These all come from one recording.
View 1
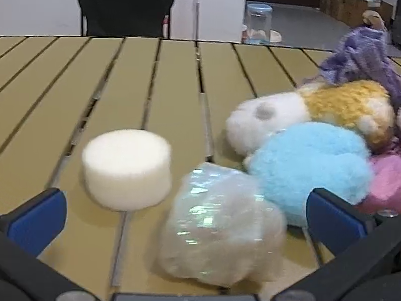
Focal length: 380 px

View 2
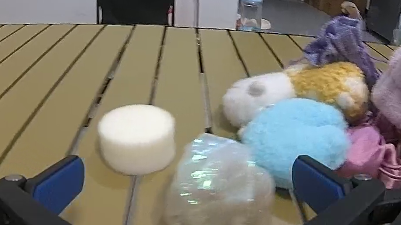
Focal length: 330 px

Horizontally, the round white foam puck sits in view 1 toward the left.
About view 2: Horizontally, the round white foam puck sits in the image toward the left.
